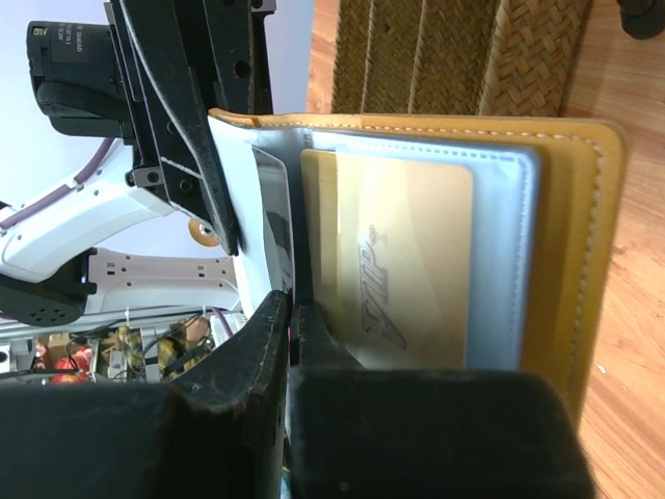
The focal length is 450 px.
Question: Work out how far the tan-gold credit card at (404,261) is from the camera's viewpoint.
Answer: 10.8 cm from the camera.

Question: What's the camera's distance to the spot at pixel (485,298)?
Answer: Somewhere near 9.1 cm.

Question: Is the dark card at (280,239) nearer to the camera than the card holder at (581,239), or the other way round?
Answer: The card holder, I think.

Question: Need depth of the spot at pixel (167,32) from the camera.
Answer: It's roughly 18.6 cm from the lens.

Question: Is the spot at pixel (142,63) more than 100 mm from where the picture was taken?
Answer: yes

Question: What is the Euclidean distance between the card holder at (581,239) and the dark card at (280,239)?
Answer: Roughly 9.1 cm.

